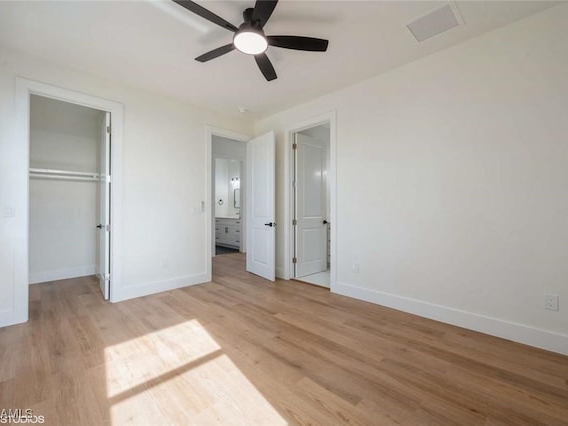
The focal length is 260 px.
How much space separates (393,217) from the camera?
3039mm

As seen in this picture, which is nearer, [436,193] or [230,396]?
[230,396]

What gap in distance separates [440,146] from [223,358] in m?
2.82

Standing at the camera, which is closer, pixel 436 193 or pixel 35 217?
pixel 436 193

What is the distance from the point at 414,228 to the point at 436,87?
1475 millimetres

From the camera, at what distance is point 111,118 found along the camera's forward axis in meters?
3.27

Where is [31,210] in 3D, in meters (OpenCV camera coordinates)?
(-3.94, -0.04, 4.11)

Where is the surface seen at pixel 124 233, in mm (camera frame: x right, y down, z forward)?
(-2038, 262, 3369)

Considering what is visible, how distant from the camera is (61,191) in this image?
14.3ft

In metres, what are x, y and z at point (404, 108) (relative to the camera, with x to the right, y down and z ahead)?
(1.35, -1.17, 2.95)

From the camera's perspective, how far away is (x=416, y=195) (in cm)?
286

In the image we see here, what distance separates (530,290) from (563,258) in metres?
0.35

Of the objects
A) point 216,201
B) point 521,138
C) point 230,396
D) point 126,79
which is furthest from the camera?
point 216,201

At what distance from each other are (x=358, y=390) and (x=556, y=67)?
9.47ft

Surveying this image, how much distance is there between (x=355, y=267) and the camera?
134 inches

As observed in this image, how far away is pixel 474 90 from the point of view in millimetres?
2486

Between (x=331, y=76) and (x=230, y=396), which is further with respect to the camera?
(x=331, y=76)

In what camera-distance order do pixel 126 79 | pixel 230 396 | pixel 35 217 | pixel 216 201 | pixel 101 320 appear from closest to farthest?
pixel 230 396
pixel 101 320
pixel 126 79
pixel 35 217
pixel 216 201

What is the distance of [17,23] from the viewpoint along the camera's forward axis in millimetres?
2251

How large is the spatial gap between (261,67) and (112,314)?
2.99 meters

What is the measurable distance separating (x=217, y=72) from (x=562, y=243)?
3629 millimetres

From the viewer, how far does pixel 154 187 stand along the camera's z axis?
3.63 m

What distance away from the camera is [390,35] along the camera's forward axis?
94.7 inches
